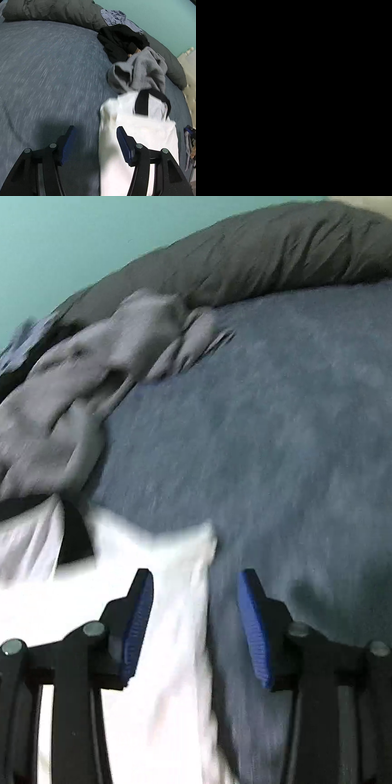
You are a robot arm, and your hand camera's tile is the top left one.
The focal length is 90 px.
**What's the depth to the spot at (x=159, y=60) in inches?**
Depth: 16.6 in.

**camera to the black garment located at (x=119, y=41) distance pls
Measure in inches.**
Estimated at 15.1 in.

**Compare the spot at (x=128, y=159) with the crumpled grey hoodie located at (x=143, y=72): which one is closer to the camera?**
That would be the spot at (x=128, y=159).

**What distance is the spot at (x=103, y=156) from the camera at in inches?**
Estimated at 6.1 in.

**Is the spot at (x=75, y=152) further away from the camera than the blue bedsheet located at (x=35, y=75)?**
No.

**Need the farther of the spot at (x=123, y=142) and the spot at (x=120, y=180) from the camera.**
The spot at (x=120, y=180), it's more distant.

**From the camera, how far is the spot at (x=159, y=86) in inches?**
About 12.7 in.

